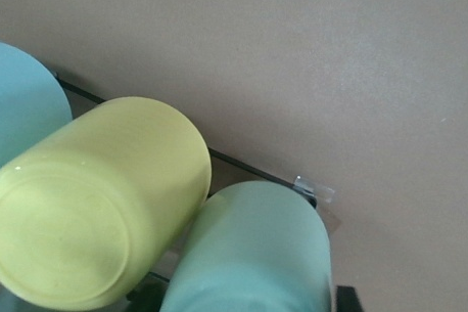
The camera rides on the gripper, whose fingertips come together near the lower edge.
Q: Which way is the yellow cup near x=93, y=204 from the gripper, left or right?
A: left
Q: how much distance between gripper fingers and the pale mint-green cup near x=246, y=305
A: 2.0 in
